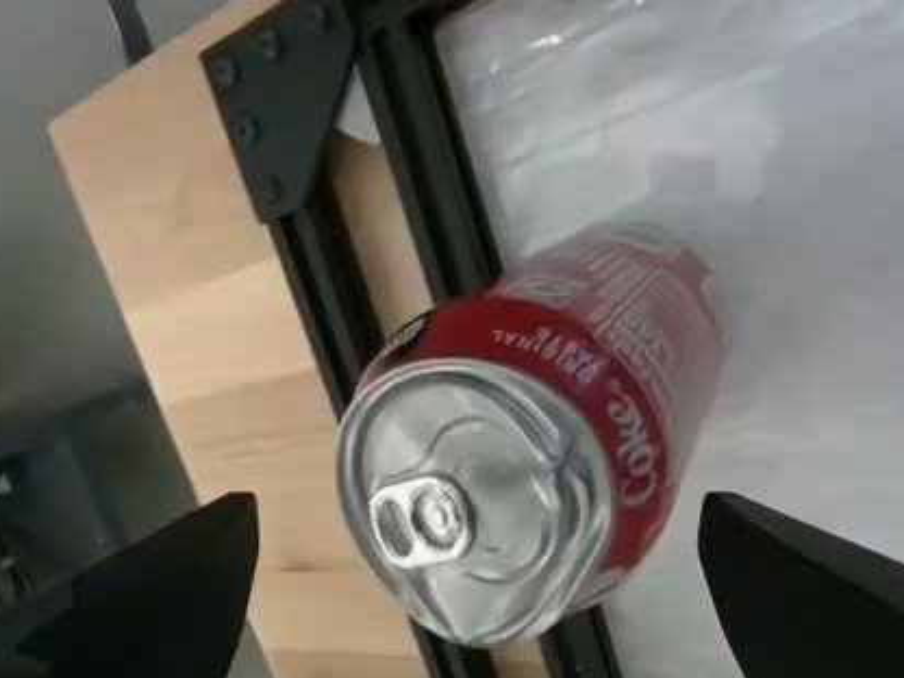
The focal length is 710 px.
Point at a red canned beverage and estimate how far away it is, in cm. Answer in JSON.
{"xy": [520, 427], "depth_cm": 11.0}
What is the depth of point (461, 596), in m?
0.121
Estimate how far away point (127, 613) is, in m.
0.069
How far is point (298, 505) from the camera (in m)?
0.313
